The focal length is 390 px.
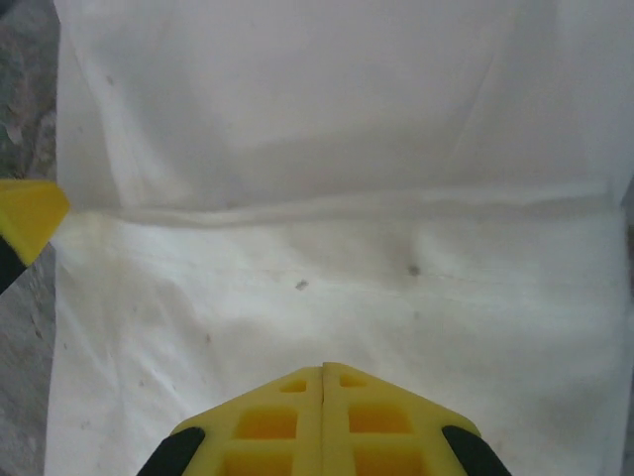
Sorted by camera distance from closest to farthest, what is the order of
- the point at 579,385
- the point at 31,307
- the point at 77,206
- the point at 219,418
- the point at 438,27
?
the point at 219,418 → the point at 579,385 → the point at 438,27 → the point at 77,206 → the point at 31,307

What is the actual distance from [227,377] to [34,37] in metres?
0.293

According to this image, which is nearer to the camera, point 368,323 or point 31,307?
point 368,323

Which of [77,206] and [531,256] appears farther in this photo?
[77,206]

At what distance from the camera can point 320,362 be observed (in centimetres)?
15.1

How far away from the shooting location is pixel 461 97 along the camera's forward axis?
0.124 metres

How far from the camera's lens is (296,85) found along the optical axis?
0.159m

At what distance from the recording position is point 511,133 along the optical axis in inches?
4.59

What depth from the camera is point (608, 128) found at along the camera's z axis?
10.4cm

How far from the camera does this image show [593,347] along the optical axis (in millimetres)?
105

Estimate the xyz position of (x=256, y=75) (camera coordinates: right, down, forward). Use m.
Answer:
(-0.028, -0.072, 0.170)

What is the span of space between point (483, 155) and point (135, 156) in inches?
7.24

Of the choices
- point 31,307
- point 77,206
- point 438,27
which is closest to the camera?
point 438,27

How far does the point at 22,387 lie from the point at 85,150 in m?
0.190

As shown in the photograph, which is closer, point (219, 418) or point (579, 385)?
point (219, 418)

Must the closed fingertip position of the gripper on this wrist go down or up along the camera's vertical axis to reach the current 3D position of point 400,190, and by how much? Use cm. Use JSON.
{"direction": "up", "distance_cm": 5.2}

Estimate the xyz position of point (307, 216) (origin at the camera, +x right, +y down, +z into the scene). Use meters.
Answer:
(-0.004, -0.009, 0.155)

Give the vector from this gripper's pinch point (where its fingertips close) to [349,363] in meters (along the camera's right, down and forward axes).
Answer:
(0.011, 0.011, 0.051)

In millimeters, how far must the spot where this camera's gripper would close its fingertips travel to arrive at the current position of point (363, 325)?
51

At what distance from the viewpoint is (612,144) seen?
10.3cm

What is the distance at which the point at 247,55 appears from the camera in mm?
173

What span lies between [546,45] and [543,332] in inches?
3.30

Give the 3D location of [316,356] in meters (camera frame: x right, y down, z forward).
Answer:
(-0.001, 0.046, 0.152)

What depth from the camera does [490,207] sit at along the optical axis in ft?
0.392

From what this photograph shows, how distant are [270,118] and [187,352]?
0.394 ft

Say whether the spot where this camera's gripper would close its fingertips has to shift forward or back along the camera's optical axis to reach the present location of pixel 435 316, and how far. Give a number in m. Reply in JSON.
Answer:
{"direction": "forward", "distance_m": 0.035}

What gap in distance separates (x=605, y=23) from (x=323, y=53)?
0.299ft
